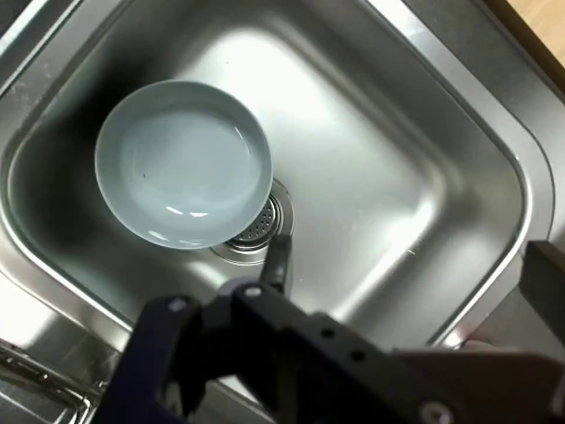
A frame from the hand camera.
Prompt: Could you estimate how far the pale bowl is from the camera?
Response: Close to 51.7 centimetres.

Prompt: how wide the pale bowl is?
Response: Close to 18.2 centimetres.

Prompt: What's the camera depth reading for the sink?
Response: 55.1 centimetres, roughly.

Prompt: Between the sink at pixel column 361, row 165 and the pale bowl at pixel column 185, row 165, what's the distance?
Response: About 21.8 centimetres.

